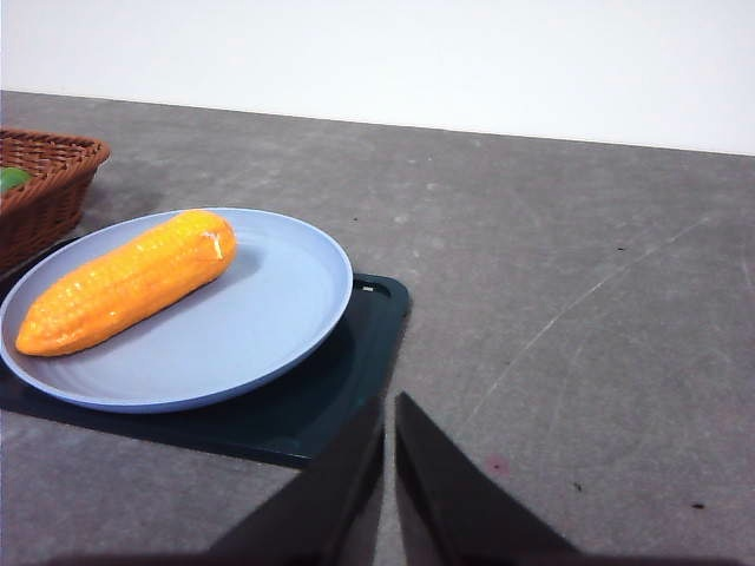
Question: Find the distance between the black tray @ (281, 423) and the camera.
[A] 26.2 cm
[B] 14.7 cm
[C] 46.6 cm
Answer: A

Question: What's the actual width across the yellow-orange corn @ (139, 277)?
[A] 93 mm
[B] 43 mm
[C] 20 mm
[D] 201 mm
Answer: B

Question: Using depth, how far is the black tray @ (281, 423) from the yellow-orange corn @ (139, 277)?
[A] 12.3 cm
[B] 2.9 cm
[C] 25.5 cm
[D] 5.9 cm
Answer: A

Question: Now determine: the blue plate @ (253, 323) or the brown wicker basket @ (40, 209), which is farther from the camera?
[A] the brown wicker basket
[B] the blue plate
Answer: A

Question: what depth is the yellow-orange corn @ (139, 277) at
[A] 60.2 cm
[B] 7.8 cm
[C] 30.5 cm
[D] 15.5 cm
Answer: C

